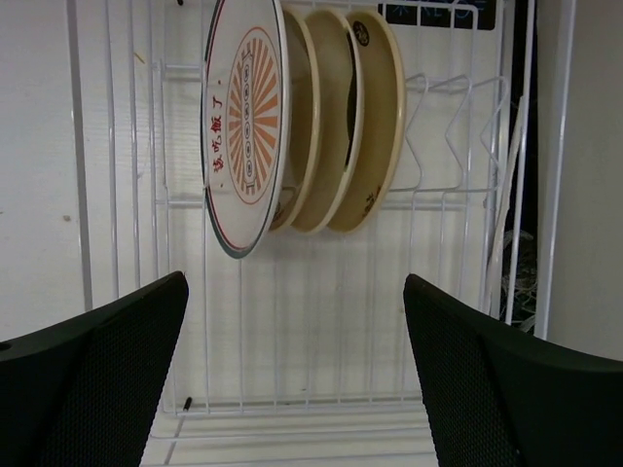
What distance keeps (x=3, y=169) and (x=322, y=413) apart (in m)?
0.367

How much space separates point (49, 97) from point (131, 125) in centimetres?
7.2

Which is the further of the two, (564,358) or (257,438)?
(257,438)

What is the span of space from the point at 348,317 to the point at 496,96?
0.827 ft

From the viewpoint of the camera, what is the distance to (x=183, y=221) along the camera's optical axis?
1.131 ft

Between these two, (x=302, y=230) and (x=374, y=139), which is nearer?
(x=374, y=139)

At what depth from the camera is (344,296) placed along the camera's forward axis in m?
0.367

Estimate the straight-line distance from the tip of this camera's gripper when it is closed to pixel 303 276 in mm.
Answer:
212

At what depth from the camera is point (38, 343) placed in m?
0.078

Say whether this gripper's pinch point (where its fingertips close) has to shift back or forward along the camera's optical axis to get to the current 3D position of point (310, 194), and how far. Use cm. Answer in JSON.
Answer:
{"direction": "forward", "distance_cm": 8.8}

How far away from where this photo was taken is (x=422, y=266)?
14.57 inches

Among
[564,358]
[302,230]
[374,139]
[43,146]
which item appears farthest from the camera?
[43,146]

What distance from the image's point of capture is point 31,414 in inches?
2.63

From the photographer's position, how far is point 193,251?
0.349 meters

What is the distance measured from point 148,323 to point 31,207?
299 mm

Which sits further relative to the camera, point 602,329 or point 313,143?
point 602,329

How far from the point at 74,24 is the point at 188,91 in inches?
4.17

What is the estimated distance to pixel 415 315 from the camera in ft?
0.439

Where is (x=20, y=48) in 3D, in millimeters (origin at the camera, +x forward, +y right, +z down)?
(315, -243, -160)

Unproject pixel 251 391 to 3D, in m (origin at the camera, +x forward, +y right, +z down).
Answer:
(0.370, -0.059, 0.148)

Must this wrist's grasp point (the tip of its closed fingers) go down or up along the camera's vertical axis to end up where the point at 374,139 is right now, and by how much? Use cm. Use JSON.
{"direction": "up", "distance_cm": 7.7}

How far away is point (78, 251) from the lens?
0.340m

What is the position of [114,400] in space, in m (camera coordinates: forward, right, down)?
(0.094, -0.049, 0.040)

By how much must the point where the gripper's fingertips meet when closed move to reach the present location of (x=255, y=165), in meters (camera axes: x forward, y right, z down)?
(0.085, -0.028, -0.062)

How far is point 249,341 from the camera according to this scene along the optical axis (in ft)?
1.194

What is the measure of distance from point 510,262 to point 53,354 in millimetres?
397

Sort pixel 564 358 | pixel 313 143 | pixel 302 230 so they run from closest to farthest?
pixel 564 358, pixel 313 143, pixel 302 230
